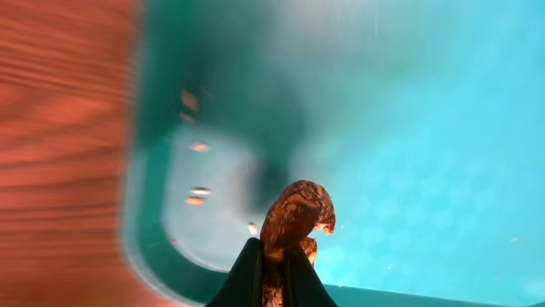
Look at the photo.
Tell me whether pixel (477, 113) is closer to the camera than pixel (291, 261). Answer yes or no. no
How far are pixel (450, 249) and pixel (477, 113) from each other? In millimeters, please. 83
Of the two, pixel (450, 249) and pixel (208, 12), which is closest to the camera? pixel (208, 12)
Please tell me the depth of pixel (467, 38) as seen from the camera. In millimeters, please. 113
